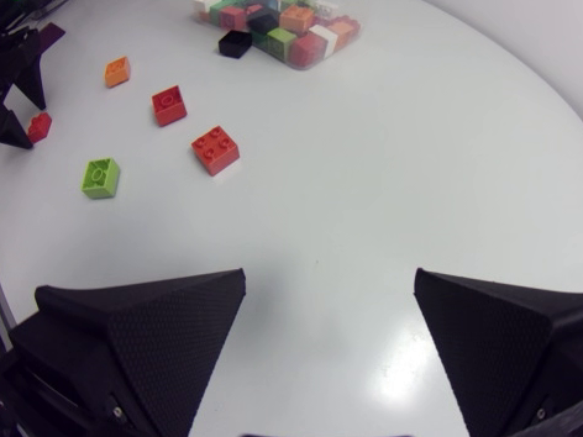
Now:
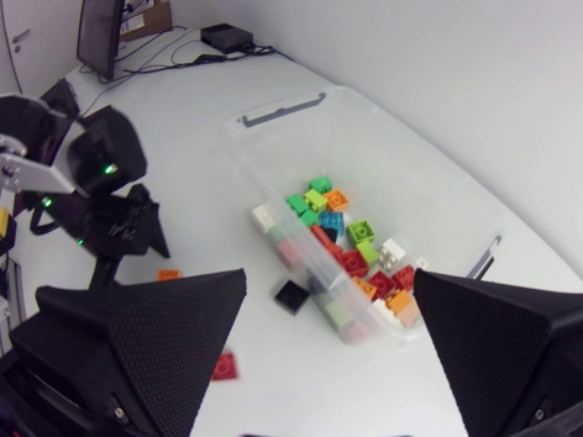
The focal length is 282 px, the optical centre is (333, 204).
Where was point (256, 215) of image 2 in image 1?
[198, 0]
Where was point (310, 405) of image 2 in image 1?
[266, 122]
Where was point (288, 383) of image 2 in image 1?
[238, 106]
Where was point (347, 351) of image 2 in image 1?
[299, 76]
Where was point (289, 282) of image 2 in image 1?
[231, 31]
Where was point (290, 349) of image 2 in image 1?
[238, 81]
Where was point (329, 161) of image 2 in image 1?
out of view
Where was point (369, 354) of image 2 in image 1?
[321, 75]
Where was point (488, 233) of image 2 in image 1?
out of view
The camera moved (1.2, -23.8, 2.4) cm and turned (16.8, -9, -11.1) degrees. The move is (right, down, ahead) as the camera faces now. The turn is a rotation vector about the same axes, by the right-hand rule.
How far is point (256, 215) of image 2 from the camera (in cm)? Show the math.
Match in image 1: (198, 0)
Lens distortion: too large to triangulate
Estimated depth ~ 36.9 cm
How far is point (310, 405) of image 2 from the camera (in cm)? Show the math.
Match in image 1: (266, 122)
Lens distortion: too large to triangulate
Estimated depth ~ 26.1 cm
